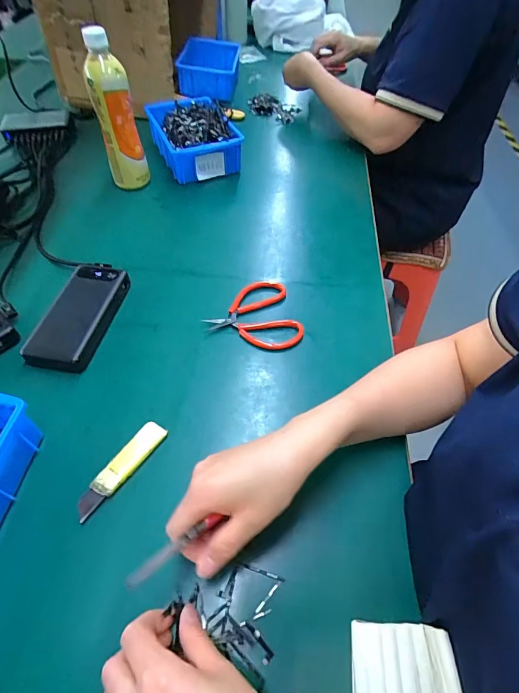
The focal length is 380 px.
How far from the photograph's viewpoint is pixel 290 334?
47.9cm

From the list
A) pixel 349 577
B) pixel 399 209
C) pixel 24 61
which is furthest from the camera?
pixel 24 61

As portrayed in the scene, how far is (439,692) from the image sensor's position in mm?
270

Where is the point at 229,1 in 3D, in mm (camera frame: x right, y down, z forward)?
(-97, -1113, 1222)

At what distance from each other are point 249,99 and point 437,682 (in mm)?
1116

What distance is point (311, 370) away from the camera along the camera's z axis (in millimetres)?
459

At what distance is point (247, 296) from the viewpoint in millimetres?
516

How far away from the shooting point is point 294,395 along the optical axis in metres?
0.432

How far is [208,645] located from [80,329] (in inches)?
13.84

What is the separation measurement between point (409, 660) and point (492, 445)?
0.183 m

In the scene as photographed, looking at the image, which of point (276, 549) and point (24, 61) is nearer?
point (276, 549)

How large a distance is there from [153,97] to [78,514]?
952 mm

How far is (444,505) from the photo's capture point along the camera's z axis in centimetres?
27.0

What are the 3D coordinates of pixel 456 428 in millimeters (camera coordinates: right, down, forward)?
(155, 64, 298)

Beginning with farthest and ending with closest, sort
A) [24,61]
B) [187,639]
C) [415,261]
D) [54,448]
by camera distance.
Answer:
[24,61] > [415,261] > [54,448] > [187,639]

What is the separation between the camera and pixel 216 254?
1.903ft

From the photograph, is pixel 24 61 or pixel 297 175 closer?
pixel 297 175

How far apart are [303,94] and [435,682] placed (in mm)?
1060

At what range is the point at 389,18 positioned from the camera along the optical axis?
178.2cm

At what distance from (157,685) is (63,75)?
1096 mm

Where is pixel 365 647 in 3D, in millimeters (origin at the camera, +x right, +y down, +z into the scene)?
(81, 230, 290)

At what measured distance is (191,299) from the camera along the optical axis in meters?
0.517

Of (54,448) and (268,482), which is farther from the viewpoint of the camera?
(54,448)
